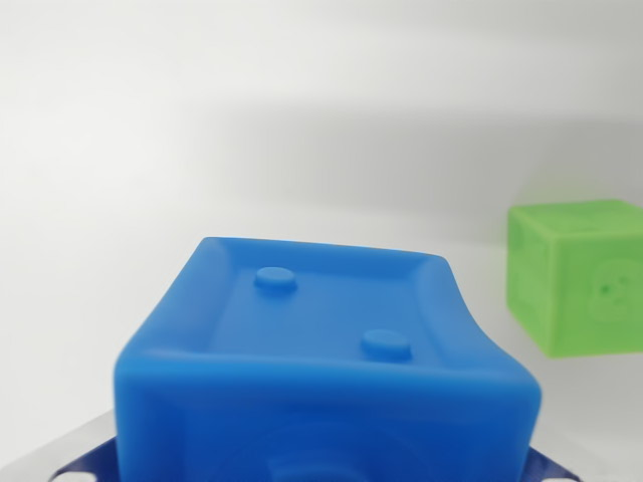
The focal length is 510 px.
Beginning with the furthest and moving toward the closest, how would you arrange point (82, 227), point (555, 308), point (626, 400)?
point (626, 400) → point (82, 227) → point (555, 308)

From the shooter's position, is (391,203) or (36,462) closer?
(36,462)

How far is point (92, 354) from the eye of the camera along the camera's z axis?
272 mm

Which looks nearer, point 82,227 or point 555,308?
point 555,308

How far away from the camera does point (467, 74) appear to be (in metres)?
0.23

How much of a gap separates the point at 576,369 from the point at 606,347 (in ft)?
0.21

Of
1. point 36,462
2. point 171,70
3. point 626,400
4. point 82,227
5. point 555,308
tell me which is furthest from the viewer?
point 626,400

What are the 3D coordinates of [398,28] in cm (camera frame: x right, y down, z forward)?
(3.0, -9.5, 22.8)

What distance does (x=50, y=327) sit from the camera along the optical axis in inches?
10.55

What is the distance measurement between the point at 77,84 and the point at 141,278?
96mm

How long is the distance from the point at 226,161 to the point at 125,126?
0.05m

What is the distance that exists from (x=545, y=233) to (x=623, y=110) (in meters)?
0.08

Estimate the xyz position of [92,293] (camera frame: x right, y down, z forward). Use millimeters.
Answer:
(-122, 26, 263)

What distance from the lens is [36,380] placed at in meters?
0.28

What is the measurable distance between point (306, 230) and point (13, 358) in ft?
0.56

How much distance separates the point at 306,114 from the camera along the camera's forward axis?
238 millimetres

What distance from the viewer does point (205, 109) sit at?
0.780ft

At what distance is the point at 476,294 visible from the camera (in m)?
0.26

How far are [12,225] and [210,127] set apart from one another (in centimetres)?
11.1

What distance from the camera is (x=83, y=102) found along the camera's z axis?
0.24 meters

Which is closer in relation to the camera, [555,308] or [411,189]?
[555,308]

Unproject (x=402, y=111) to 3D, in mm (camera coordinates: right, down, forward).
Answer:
(34, -61, 238)

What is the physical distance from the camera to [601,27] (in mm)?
228
